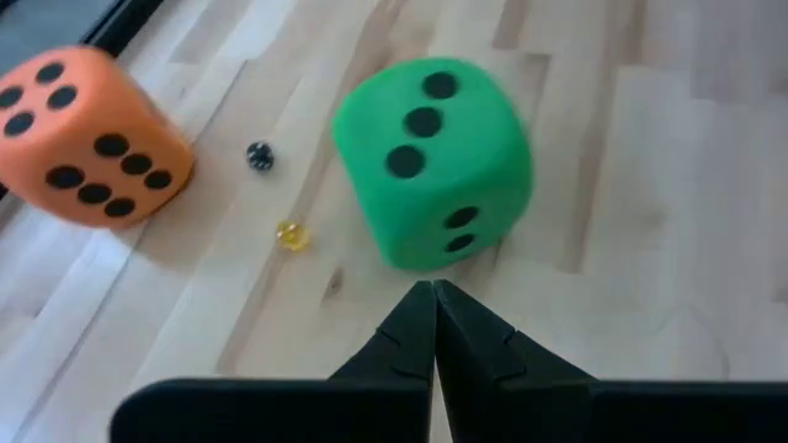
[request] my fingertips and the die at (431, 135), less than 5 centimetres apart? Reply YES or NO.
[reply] NO.
